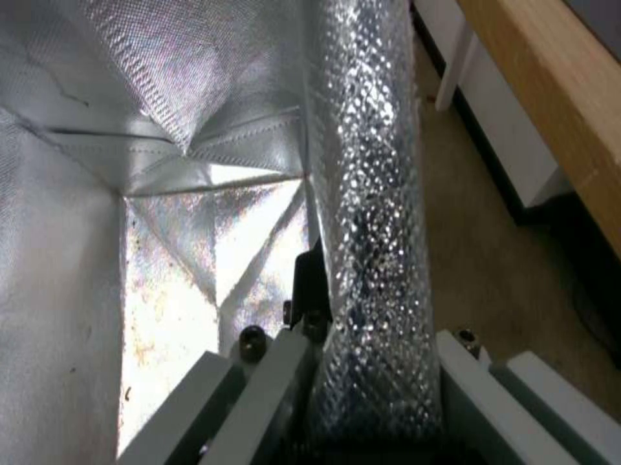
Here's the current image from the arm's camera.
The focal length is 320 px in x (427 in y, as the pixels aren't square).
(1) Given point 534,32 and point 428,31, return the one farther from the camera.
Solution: Point 428,31
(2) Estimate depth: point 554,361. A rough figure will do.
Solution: About 81 cm
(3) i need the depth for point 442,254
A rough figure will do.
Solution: About 93 cm
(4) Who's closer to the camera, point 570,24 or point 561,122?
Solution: Point 561,122
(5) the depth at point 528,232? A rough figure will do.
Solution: About 97 cm
